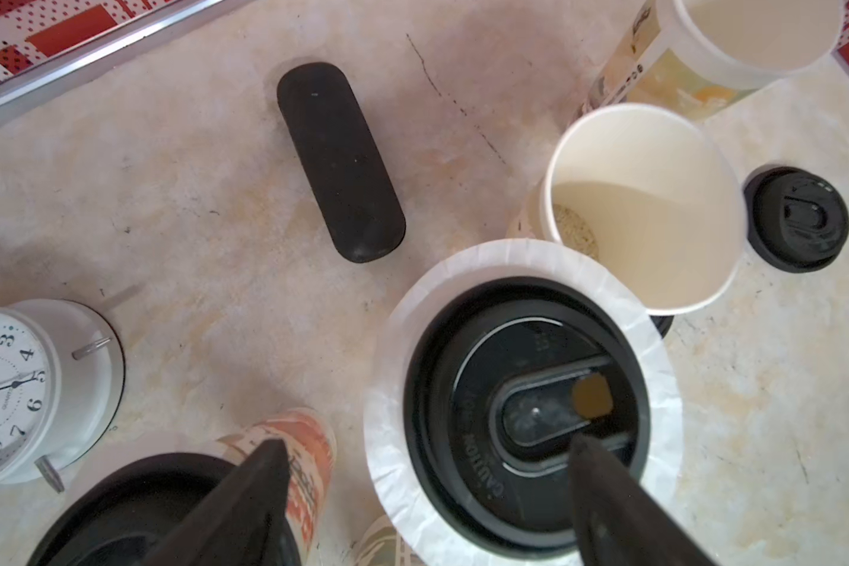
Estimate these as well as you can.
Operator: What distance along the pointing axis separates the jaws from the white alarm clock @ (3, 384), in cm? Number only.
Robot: 13
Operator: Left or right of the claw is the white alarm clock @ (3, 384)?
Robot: left
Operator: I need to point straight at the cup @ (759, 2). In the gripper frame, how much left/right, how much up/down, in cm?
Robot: 19 to the right, 10 up
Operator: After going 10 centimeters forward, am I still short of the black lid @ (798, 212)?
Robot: Yes.
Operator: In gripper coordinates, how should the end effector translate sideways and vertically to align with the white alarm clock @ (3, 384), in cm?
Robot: 27 to the left, 11 down
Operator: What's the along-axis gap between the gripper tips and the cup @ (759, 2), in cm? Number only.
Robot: 19
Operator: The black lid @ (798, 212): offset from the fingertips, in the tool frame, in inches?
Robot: 13 to the right, 2 down, 10 forward
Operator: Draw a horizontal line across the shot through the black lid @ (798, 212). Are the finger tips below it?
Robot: Yes.
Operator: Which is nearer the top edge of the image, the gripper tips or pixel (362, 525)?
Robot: The gripper tips.
